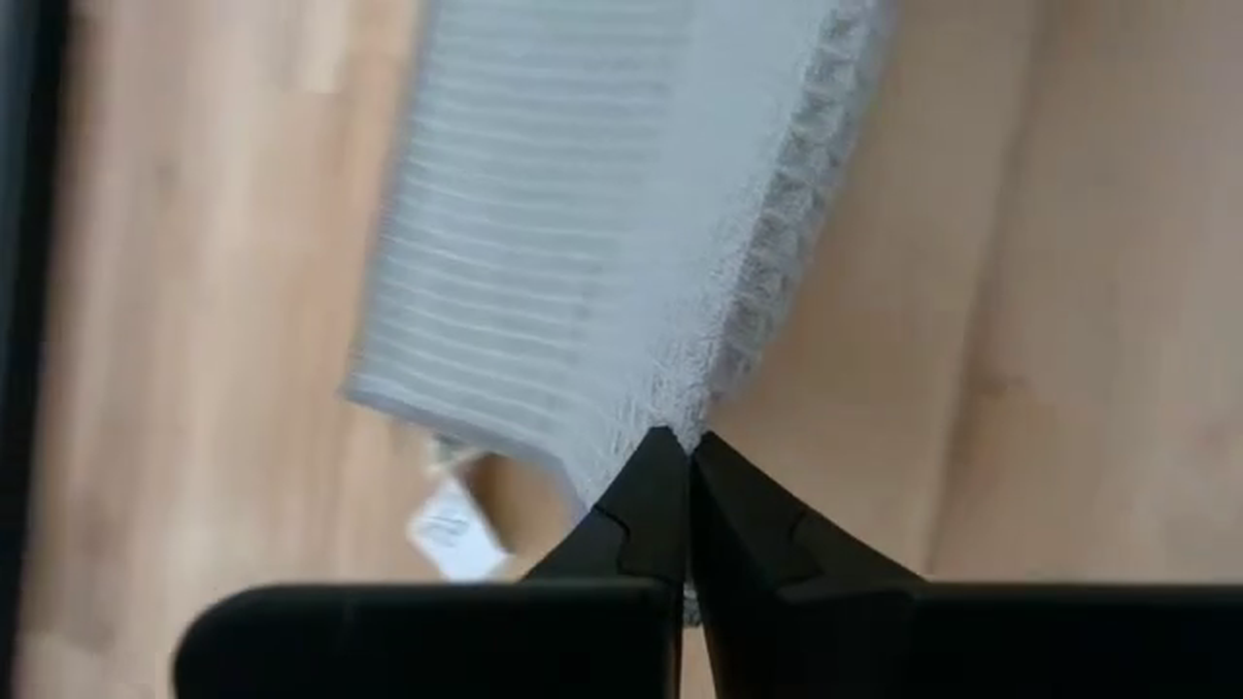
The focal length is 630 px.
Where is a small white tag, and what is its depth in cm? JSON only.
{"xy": [451, 532], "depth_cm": 22.7}
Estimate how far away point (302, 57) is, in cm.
24.6
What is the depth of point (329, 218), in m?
0.244
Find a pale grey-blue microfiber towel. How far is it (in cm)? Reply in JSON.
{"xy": [628, 127], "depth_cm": 20.3}
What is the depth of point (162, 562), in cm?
27.7
